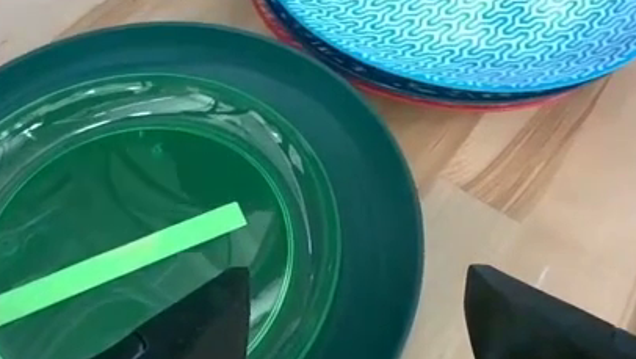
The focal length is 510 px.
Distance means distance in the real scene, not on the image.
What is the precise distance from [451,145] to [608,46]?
0.081 metres

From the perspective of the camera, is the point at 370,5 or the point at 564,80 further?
the point at 370,5

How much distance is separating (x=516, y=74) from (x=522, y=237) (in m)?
0.071

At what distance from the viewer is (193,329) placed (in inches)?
2.96

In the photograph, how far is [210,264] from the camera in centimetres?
19.9

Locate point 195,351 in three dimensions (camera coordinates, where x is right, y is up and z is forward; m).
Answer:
(-0.017, -0.024, 0.071)

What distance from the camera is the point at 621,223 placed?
0.732 feet

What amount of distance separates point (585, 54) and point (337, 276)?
15.2 cm

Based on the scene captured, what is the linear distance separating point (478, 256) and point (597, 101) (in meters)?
0.114

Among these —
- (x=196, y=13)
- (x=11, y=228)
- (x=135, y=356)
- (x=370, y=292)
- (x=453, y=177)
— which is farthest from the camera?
(x=196, y=13)

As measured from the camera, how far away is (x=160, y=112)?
0.224 metres

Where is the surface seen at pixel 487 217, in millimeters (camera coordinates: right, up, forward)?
(75, -17, 224)

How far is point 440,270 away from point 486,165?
5.9 cm

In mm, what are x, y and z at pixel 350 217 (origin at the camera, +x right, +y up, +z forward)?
(12, -14, 192)

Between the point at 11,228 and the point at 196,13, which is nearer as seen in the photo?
the point at 11,228

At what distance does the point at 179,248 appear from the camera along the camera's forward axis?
0.202 meters

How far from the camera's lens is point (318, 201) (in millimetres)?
199

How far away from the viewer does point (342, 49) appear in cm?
22.6

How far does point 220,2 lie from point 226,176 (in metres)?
0.128

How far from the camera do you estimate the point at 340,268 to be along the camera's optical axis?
0.183 m

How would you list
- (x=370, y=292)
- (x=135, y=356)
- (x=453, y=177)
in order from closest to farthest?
(x=135, y=356)
(x=370, y=292)
(x=453, y=177)

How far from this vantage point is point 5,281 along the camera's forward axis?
0.193 metres

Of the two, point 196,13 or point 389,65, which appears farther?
point 196,13
